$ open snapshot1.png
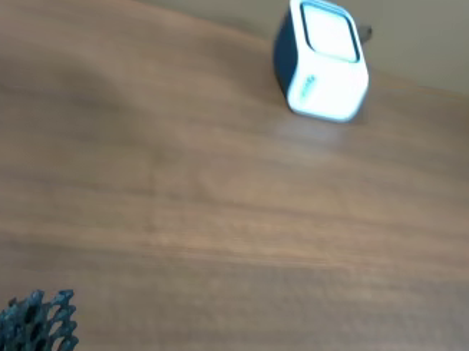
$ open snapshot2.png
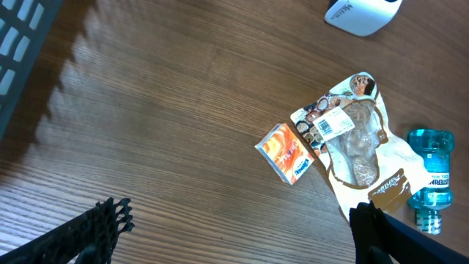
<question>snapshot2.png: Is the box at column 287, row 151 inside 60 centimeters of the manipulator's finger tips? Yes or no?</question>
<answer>Yes.</answer>
